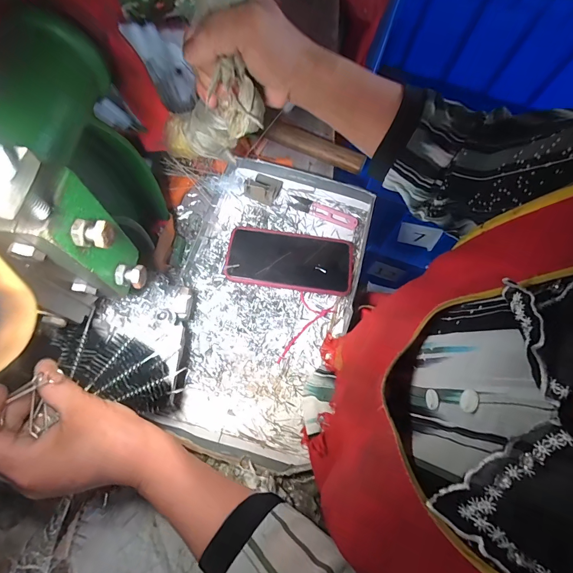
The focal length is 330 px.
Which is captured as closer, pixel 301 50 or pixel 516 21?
pixel 301 50

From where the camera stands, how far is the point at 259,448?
35.8cm

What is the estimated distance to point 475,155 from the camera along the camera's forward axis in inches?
11.50

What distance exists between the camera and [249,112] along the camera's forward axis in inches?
10.37

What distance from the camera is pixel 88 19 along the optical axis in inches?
9.43

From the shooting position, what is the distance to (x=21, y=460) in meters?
0.215

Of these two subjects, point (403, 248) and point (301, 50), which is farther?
point (403, 248)

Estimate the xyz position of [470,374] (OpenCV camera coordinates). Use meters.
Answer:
(0.105, 0.050, 0.189)

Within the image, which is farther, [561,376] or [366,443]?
[366,443]

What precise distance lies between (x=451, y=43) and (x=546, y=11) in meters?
0.174

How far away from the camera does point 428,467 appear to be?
18.7 centimetres

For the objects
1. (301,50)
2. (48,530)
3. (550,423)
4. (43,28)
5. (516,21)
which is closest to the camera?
(550,423)

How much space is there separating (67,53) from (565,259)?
1.092 ft

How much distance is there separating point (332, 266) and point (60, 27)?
33.0 cm

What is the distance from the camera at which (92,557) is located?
0.329 metres

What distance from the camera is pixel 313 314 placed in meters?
0.423

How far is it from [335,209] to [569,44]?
27.46 inches

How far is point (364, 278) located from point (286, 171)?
2.490 feet

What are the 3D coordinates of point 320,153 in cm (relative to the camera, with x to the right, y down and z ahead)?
(5.1, -19.7, 49.0)

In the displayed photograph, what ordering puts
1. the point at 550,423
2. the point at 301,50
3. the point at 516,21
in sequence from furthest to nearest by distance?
the point at 516,21
the point at 301,50
the point at 550,423

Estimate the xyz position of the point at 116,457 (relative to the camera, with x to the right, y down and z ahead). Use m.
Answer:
(-0.118, 0.119, 0.235)

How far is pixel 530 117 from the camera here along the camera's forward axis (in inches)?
10.57

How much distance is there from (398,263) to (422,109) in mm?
762
